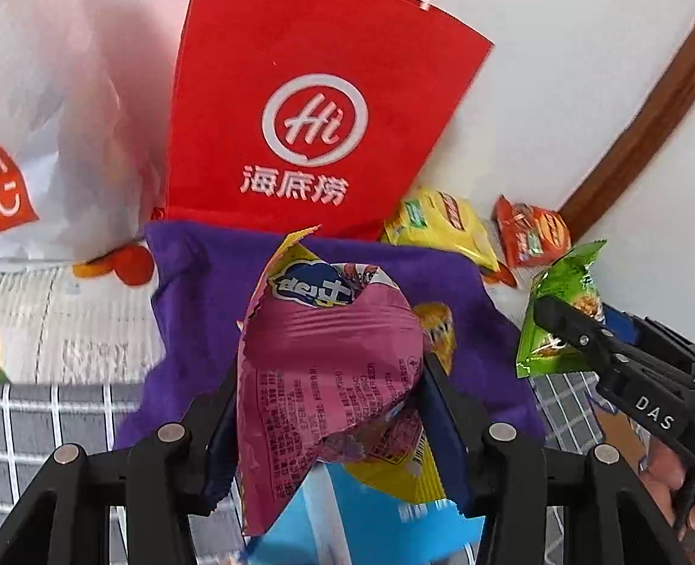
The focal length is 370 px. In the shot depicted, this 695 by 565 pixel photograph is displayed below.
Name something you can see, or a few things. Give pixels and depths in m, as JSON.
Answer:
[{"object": "crinkled pink foil snack packet", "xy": [324, 379], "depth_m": 0.095}]

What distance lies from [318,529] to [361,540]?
4.5 centimetres

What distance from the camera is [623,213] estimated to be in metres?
0.553

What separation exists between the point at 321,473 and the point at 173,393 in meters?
0.111

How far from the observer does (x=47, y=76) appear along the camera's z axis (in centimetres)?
13.8

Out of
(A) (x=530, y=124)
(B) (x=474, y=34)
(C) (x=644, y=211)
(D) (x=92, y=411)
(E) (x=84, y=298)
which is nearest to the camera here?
(D) (x=92, y=411)

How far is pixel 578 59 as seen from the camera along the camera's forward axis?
14.46 inches

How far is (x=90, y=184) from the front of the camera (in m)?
0.224

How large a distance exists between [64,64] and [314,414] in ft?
0.801

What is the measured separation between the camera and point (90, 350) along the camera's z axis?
24.0cm

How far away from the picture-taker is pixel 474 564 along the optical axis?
24.0cm

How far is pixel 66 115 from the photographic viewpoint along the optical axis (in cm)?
16.7

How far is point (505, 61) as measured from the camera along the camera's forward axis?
0.364 metres

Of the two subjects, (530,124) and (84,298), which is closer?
(84,298)

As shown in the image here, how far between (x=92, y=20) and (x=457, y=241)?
1.551 feet

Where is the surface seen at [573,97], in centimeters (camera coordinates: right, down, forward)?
(34.2, -27.0, 42.8)

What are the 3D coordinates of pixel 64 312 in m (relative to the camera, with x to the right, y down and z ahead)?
(-0.240, 0.028, 0.247)

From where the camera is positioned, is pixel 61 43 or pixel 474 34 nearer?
pixel 61 43
